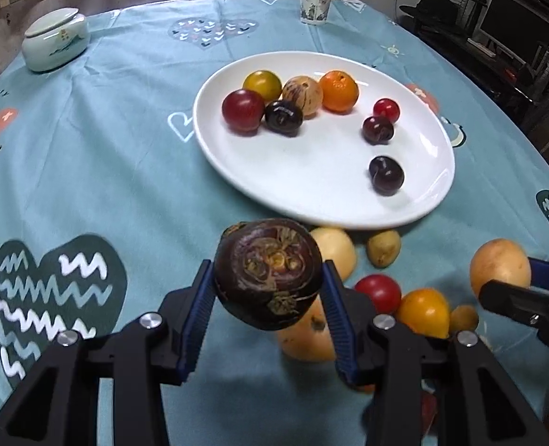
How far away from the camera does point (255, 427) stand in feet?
0.454

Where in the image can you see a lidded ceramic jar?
[54,40]

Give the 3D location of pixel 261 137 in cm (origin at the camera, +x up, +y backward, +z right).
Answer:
(7.9, -26.0, -1.2)

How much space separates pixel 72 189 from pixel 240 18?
1.491 feet

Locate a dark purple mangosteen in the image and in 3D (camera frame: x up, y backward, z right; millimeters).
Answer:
(268,272), at (-18, -106, -2)

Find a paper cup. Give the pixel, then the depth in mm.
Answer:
(317, 3), 435 mm

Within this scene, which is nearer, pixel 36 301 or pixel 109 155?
pixel 36 301

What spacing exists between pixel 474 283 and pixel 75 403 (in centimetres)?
19.0

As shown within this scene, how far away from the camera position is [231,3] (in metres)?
0.499

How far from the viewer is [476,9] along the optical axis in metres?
0.930

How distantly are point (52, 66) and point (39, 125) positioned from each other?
179 mm

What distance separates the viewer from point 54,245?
18.2 centimetres

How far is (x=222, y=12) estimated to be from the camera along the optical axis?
467 mm

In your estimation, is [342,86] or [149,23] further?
[149,23]

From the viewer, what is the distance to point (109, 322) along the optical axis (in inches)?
6.34

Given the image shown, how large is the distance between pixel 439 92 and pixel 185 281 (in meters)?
0.430

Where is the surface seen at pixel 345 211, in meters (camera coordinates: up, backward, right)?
(0.008, -0.223, 0.055)

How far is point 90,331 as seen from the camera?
0.508 feet

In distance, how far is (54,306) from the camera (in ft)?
0.516

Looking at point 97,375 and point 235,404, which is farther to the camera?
point 235,404

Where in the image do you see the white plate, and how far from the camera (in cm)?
[303,185], 23.6 cm

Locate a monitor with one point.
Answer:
(516, 22)
